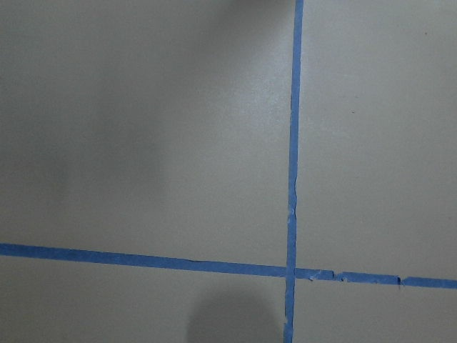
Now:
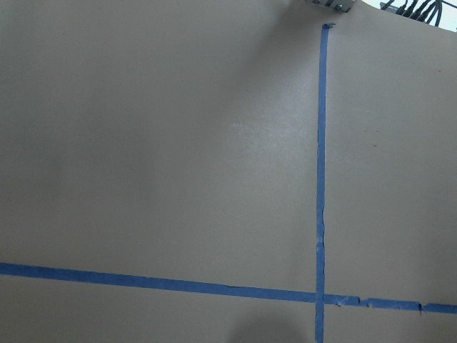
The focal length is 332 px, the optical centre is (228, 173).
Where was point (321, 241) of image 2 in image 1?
[293, 213]
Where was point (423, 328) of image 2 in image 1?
[401, 303]
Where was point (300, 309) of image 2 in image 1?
[269, 284]
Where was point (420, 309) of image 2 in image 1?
[399, 283]
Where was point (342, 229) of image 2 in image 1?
[316, 200]
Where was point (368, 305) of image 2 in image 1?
[342, 279]
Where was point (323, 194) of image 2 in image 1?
[295, 163]
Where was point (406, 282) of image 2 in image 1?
[385, 255]
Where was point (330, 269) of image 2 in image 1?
[303, 242]
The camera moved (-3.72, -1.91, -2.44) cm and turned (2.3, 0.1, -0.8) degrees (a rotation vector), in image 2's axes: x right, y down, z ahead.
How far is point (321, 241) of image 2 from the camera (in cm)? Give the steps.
Same point in image 1: (293, 213)
Lens distortion: small
Without the rotation = (293, 213) rotated by (-2.3, -0.1, 0.8) degrees = (292, 227)
Disparity in x = 292 − 321 = -29 px
Pixels from centre = 292 − 228 = 64 px
Depth = (focal length × move right − pixels from centre × move ahead) / disparity = (332 × (-3.72) − 64 × (-2.44)) / (-29) = (-1235.04 − (-156.16)) / (-29) = -1078.88 / (-29) = 37.2 cm
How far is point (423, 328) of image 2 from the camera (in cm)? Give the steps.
Same point in image 1: (401, 303)
Lens distortion: small
Without the rotation = (401, 303) rotated by (-2.3, -0.1, 0.8) degrees = (401, 321)
Disparity in x = 401 − 423 = -22 px
Pixels from centre = 401 − 228 = 173 px
Depth = (focal length × move right − pixels from centre × move ahead) / disparity = (332 × (-3.72) − 173 × (-2.44)) / (-22) = (-1235.04 − (-422.12)) / (-22) = -812.92 / (-22) = 37.0 cm
